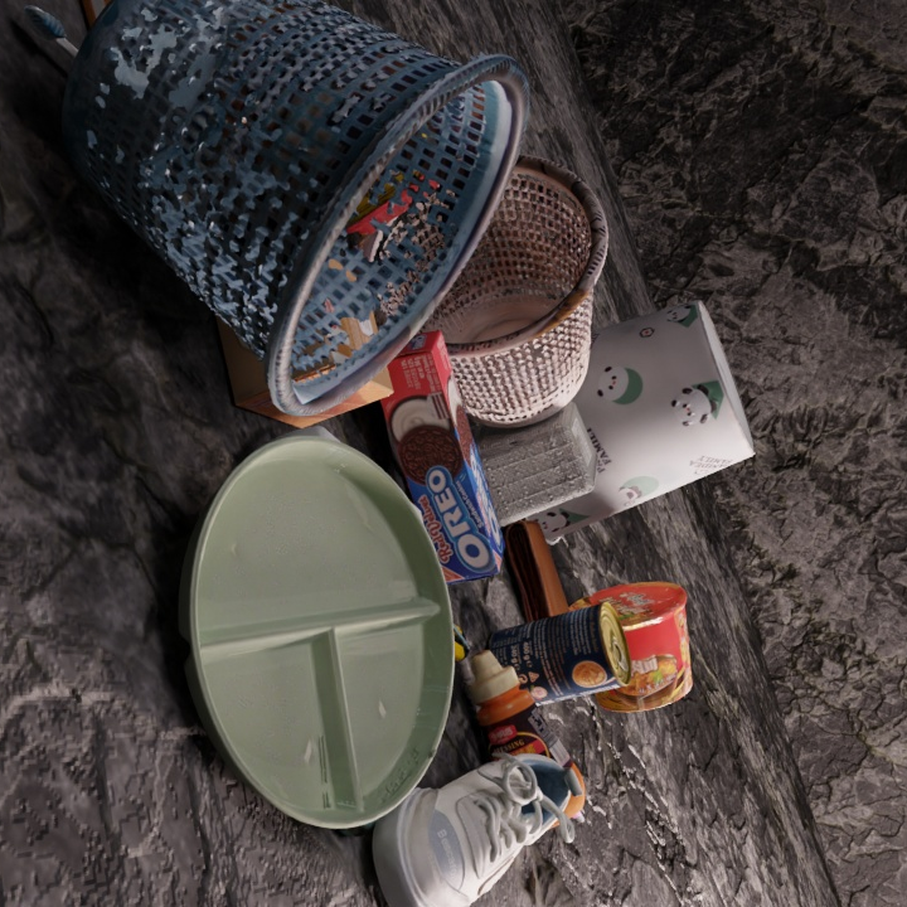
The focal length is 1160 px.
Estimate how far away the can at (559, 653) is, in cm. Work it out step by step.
Edge pixels: (499, 664), (623, 633)
True size ~ 11.4 cm
Size in the image = sqrt((623 - 499)**2 + (664 - 633)**2) = 128 px
Depth = focal length * true size / size in the image = 1160 * 11.4 / 128 = 103.3 cm
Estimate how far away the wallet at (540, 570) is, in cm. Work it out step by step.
Edge pixels: (517, 522), (548, 617)
True size ~ 10.4 cm
Size in the image = sqrt((548 - 517)**2 + (617 - 522)**2) = 100 px
Depth = focal length * true size / size in the image = 1160 * 10.4 / 100 = 120.6 cm
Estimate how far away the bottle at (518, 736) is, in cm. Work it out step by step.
Edge pixels: (472, 656), (576, 820)
True size ~ 16.1 cm
Size in the image = sqrt((576 - 472)**2 + (820 - 656)**2) = 194 px
Depth = focal length * true size / size in the image = 1160 * 16.1 / 194 = 96.3 cm
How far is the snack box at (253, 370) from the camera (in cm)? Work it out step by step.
Edge pixels: (219, 338), (393, 391)
True size ~ 12.5 cm
Size in the image = sqrt((393 - 219)**2 + (391 - 338)**2) = 182 px
Depth = focal length * true size / size in the image = 1160 * 12.5 / 182 = 79.7 cm
